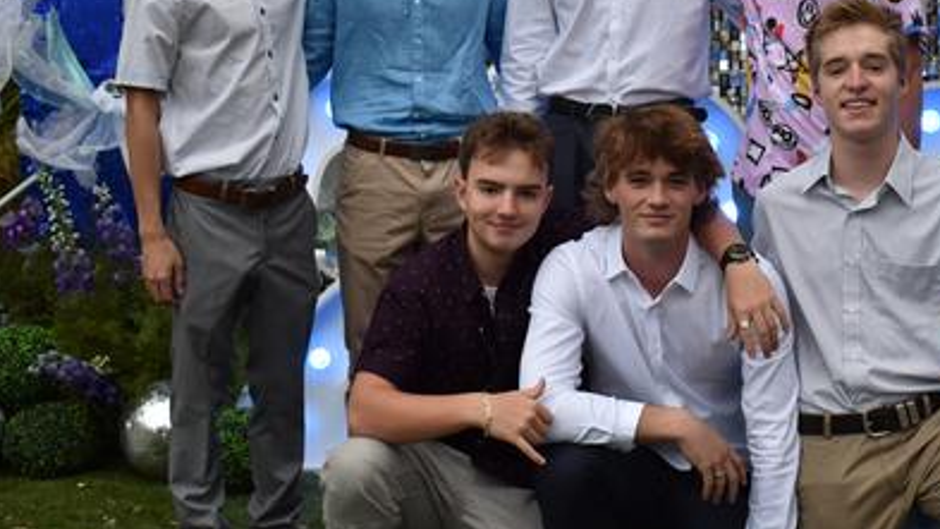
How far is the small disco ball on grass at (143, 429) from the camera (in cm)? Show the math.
Endpoints: (160, 381), (150, 477)
Real size ≈ 27.3 cm
Apparent size = √((160 - 150)² + (477 - 381)²) = 97 px
Focal length ≈ 1770 px
Distance from the camera = focal length · real size / apparent size = 1770 · 27.3 / 97 = 498.2 cm
